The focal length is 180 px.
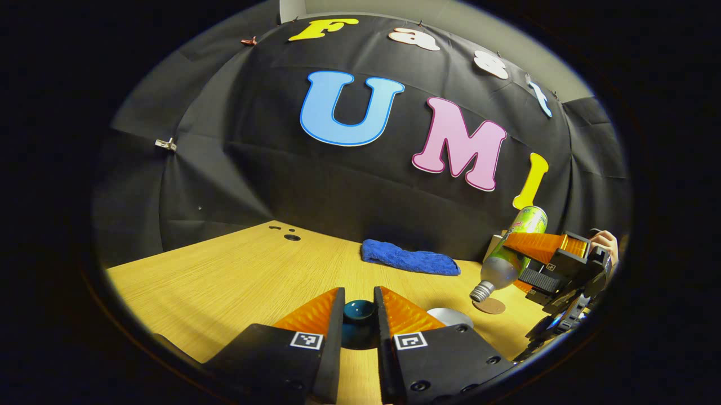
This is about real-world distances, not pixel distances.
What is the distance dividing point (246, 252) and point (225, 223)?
0.354 metres

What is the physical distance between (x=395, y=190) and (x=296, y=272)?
42.1 cm

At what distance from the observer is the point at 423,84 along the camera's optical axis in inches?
19.13

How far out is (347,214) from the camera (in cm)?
63.0

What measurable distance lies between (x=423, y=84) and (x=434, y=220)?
590mm

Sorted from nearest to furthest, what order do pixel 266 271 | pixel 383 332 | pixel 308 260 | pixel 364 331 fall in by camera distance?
1. pixel 383 332
2. pixel 364 331
3. pixel 266 271
4. pixel 308 260

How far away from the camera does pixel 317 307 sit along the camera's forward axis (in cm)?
10.5

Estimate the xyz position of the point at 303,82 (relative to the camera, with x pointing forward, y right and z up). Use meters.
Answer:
(0.474, -0.202, 0.517)

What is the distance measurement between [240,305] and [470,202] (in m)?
0.736

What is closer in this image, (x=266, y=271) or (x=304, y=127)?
(x=266, y=271)

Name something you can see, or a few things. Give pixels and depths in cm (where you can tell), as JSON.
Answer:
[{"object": "wooden table", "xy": [236, 276], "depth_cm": 24.1}, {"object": "round brown coaster", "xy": [489, 305], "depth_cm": 27.9}, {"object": "green-labelled water bottle", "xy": [510, 253]}, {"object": "teal teacup lid", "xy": [358, 313], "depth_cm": 11.3}, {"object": "folded blue cloth", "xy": [408, 259], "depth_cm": 54.7}]

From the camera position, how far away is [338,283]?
0.342 m

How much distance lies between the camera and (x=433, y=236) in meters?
0.638

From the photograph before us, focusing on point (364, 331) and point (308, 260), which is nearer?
point (364, 331)

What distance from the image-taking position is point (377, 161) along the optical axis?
568 mm

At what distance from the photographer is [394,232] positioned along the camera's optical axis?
2.103 ft

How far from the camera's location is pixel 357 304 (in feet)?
0.405

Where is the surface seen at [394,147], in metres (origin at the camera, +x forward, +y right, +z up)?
(0.553, 0.114, 0.232)
